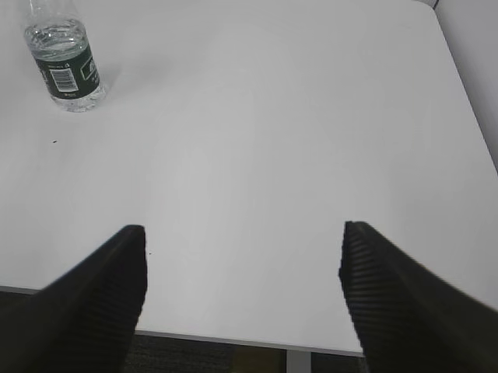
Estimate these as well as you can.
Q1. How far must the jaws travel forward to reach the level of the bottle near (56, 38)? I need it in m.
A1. 0.306m

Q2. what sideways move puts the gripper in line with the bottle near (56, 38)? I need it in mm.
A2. Left 182mm

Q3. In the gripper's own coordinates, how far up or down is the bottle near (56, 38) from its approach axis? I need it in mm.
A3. Up 36mm

